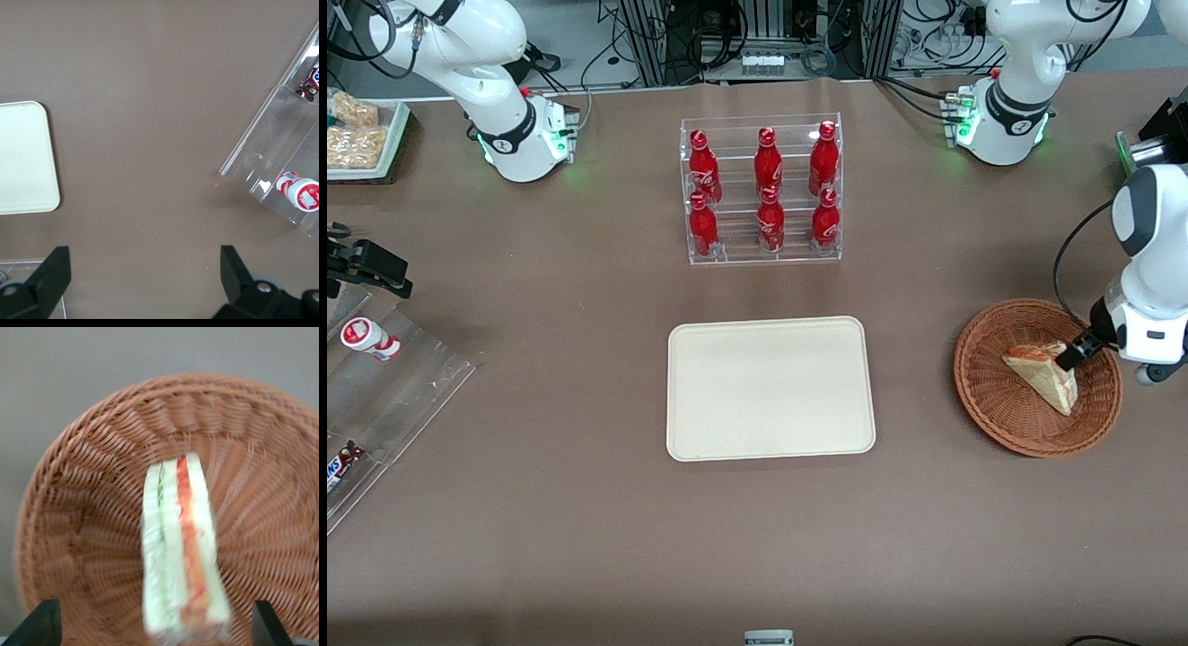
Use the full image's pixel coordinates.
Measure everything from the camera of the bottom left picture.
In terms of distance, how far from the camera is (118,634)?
1.002 ft

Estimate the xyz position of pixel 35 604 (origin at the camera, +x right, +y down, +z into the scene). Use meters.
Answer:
(-0.101, 0.096, 0.268)

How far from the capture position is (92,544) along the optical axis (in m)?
0.305

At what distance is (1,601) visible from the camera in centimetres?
33.0

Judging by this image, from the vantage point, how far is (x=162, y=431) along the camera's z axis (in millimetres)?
285

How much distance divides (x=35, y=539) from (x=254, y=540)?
188mm

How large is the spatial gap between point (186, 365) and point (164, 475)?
0.363ft

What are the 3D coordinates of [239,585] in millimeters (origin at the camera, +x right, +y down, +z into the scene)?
(74, 91, 294)

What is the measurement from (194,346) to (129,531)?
177 mm

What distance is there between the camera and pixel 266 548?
0.949ft

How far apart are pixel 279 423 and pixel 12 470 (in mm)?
244

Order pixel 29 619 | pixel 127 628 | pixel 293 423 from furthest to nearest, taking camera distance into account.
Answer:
1. pixel 127 628
2. pixel 293 423
3. pixel 29 619

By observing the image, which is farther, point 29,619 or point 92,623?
point 92,623

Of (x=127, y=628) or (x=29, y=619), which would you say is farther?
(x=127, y=628)

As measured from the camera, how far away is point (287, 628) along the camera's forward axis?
28.6 centimetres

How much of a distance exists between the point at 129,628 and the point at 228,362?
26.1 cm

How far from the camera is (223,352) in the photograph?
0.963 feet

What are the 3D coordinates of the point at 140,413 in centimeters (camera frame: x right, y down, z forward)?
(-1.5, -5.8, 26.3)

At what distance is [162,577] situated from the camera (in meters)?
0.198

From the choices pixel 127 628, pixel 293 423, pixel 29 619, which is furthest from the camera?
pixel 127 628

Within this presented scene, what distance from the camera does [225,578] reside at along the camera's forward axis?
295mm

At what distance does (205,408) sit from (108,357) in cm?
10.6

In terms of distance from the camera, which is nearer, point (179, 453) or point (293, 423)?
point (293, 423)
